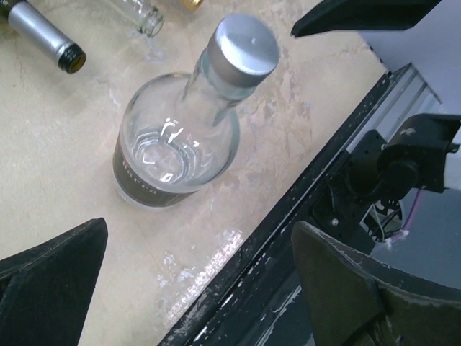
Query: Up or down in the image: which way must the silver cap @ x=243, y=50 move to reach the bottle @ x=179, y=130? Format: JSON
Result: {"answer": "down"}
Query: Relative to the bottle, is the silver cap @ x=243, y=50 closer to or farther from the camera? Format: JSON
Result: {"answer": "closer"}
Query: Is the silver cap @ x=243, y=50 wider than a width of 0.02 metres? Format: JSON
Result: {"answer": true}
